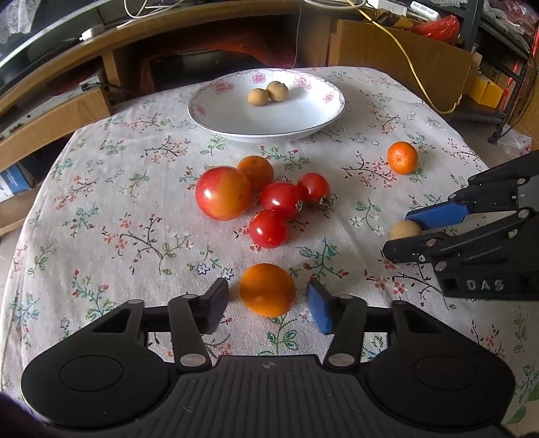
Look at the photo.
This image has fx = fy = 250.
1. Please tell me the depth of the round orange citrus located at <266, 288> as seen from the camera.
138 millimetres.
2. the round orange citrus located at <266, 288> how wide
32 millimetres.
